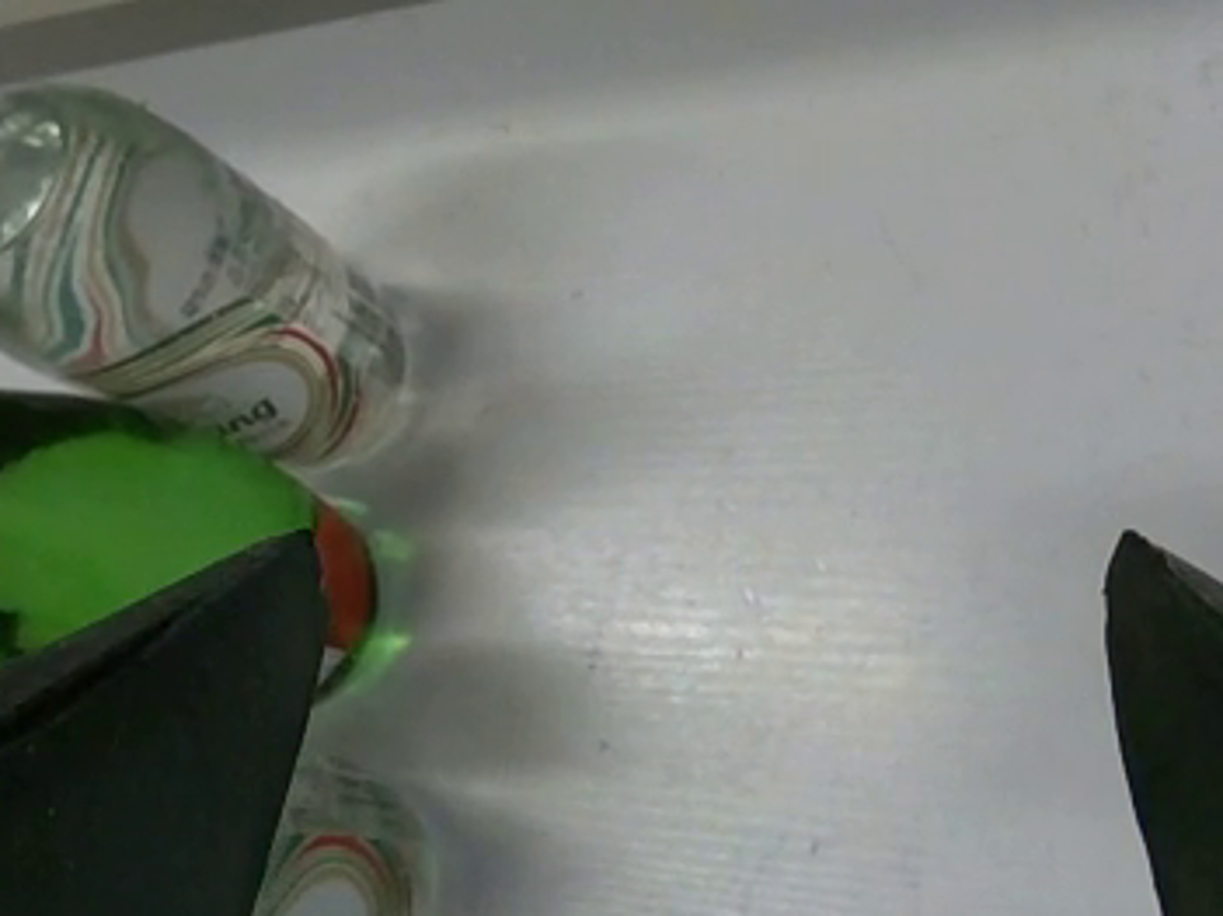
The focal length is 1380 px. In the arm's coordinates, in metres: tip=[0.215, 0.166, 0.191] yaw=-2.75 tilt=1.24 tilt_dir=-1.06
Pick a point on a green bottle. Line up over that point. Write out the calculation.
Green bottle: at (5, 520)
Going straight down, the gripper lands at: (991, 750)
Error right in the image ~ -0.164 m
Error up in the image ~ 0.033 m
Image right, in the arm's axes = (cos(yaw), sin(yaw)) = (cos(-2.75), sin(-2.75)) = (-0.924, -0.382)
Image up, in the arm's axes = (-sin(yaw), cos(yaw)) = (0.382, -0.924)
Move = error right * image right + error up * image up = -0.164 * (-0.924, -0.382) + 0.033 * (0.382, -0.924) = (0.164, 0.032) m
New position = tip + move = (0.215, 0.166) + (0.164, 0.032) = (0.379, 0.198) m
Length of the move = sqrt(0.164**2 + 0.032**2) = 0.167 m
Already lined up (within 0.02 m)? 0.167 >= 0.02, so no
